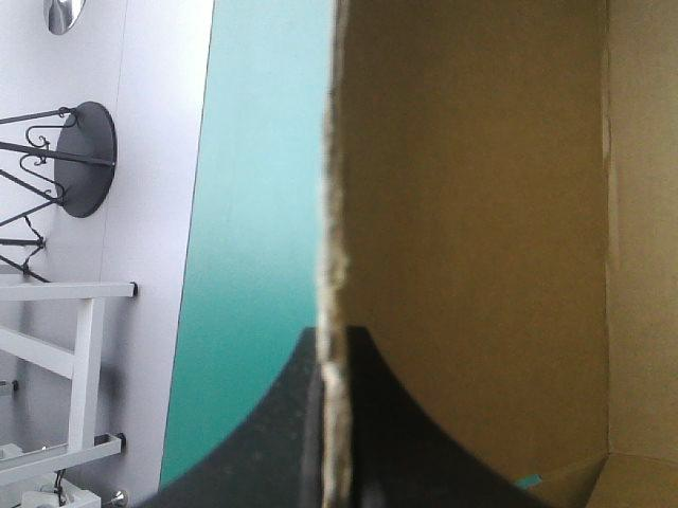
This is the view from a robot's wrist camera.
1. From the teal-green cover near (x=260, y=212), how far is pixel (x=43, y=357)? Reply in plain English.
I get 1.83 m.
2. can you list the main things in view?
cardboard box, teal surface, white frame, black metal stand, dark gripper
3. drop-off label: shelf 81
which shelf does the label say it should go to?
shelf 81
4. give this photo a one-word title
cardboard
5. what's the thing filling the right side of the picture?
a cardboard box
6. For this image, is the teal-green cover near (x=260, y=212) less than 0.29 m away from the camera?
No.
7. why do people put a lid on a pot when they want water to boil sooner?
the lid traps heat and steam, so the water warms up faster.
